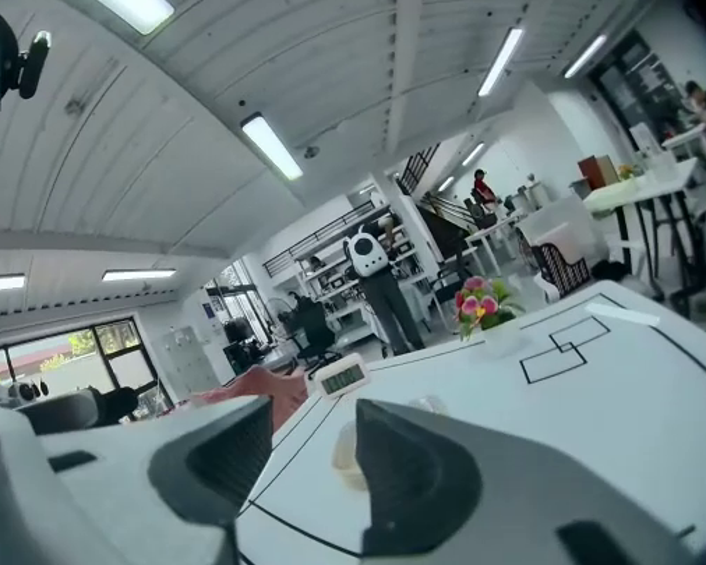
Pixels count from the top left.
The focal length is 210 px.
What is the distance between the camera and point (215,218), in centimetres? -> 262.9cm
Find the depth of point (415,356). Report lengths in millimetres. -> 516mm
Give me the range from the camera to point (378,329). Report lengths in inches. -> 93.5in
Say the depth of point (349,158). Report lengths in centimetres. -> 326.6cm
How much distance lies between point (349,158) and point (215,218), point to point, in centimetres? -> 232.7cm
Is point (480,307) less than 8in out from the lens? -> No
